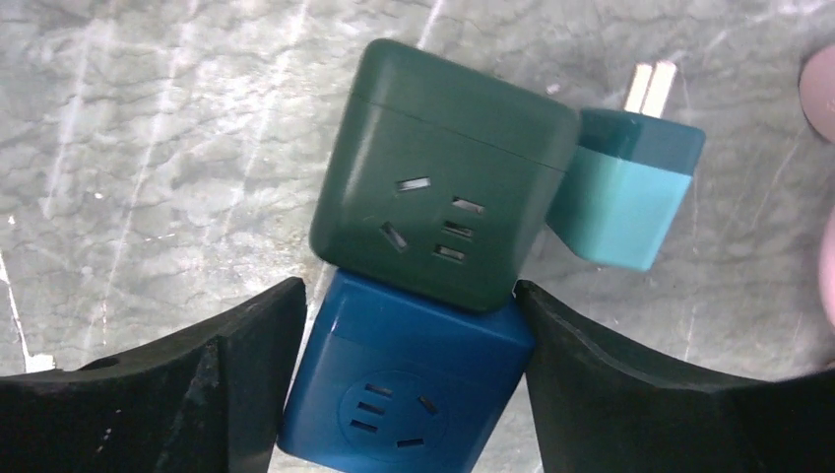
If the robot visits the green cube adapter at 627,179 first and then the green socket cube at 453,150, which way does it travel between them, right or left?
A. right
B. left
Answer: B
If you faced the camera, which of your ears, left or right, would be farther from the green cube adapter at 627,179?
A. right
B. left
Answer: A
